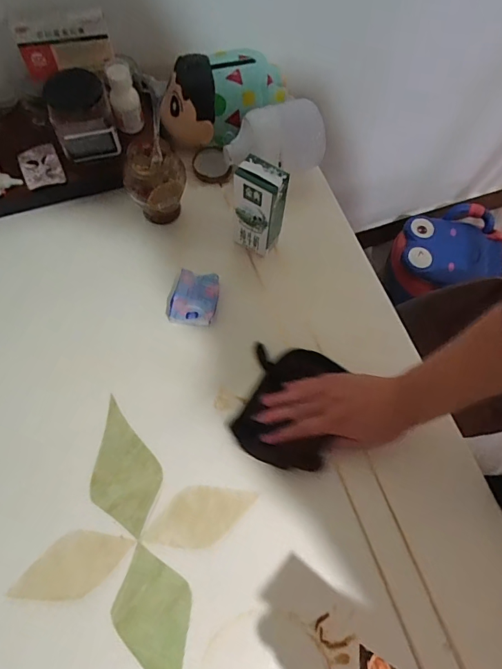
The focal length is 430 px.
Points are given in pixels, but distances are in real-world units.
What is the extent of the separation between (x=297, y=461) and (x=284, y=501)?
0.04 m

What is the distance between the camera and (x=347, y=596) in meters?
0.45

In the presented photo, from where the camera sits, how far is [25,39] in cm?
57.0

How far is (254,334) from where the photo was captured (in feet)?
1.87

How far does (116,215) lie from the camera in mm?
634

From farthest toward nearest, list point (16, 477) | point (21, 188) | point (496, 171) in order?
point (496, 171)
point (21, 188)
point (16, 477)

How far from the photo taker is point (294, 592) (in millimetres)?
449

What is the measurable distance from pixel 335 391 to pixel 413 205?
3.901 ft

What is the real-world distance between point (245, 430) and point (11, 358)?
12.48 inches

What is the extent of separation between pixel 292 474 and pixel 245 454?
2.23 inches

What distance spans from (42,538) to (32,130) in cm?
56.6

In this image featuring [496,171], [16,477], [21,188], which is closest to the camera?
[16,477]

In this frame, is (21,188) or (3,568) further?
(21,188)

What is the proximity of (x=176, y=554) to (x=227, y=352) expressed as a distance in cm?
23.9

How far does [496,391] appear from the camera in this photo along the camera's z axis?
16.30 inches

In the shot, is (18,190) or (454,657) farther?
(18,190)

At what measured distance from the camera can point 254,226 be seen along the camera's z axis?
0.55m

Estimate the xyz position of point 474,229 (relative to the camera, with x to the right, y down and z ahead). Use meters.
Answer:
(0.696, -0.327, 1.327)

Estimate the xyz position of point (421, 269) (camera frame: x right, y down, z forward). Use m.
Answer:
(0.503, -0.192, 1.258)

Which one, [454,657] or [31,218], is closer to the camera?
[454,657]

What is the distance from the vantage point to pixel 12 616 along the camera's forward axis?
1.413 ft

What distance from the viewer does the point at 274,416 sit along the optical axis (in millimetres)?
500

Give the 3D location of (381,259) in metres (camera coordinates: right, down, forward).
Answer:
(0.445, -0.255, 1.454)
